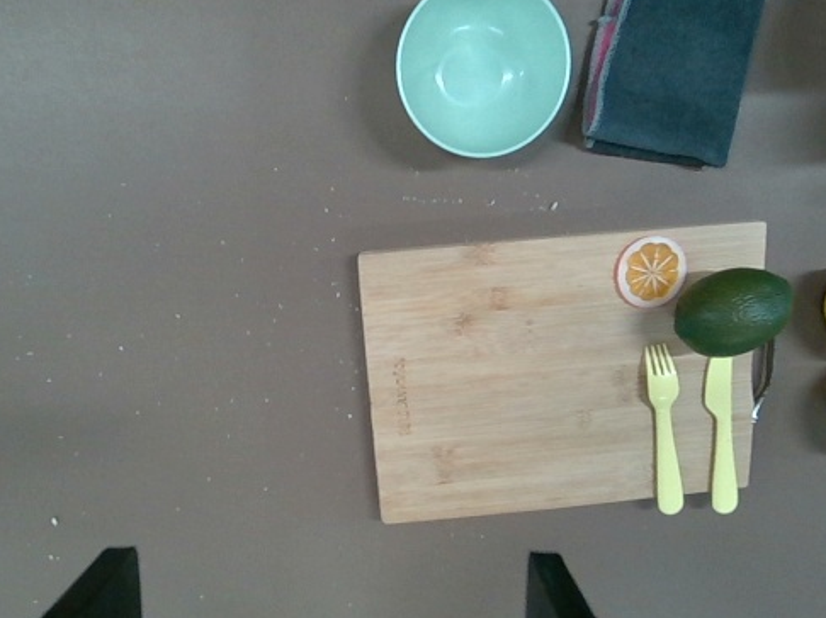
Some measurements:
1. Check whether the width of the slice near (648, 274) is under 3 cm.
No
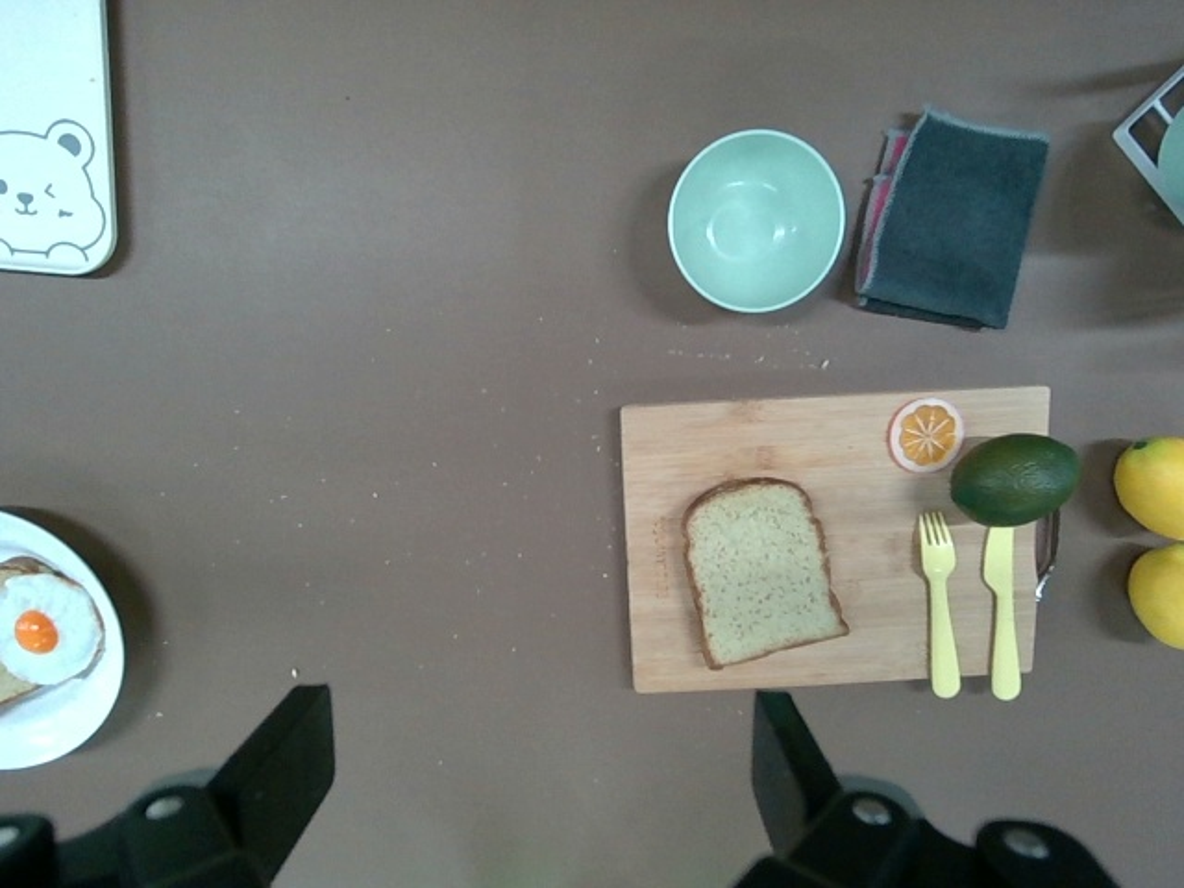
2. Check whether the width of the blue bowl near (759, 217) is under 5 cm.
No
